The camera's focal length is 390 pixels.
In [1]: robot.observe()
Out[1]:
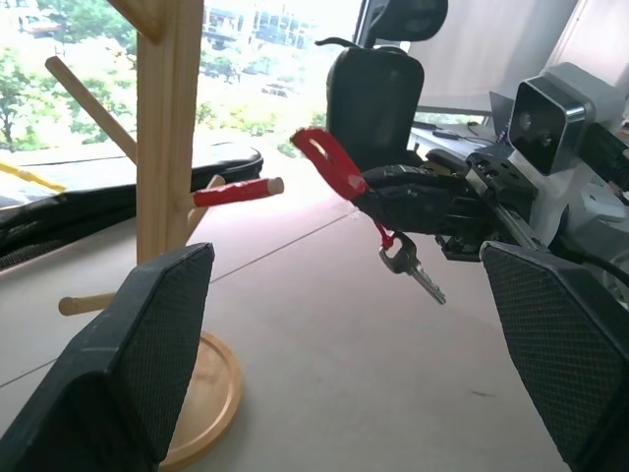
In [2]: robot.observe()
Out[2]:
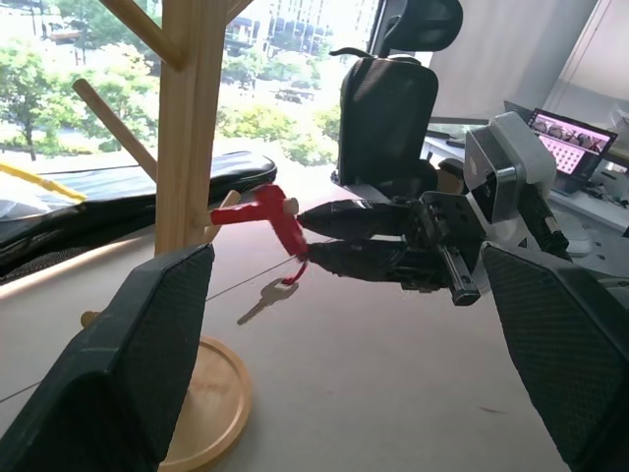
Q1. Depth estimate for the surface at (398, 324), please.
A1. 45.5 centimetres

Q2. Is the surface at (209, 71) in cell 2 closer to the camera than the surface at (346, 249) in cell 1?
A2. Yes

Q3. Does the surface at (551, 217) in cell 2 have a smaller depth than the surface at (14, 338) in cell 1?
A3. Yes

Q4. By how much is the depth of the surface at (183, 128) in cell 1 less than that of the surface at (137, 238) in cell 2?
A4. 27.9 centimetres

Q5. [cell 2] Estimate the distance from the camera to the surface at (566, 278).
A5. 7.0 centimetres

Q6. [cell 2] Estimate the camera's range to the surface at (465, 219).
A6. 23.6 centimetres

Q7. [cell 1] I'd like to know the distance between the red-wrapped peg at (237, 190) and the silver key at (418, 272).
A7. 12.4 centimetres

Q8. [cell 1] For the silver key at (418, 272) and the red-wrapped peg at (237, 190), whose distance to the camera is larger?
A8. The silver key

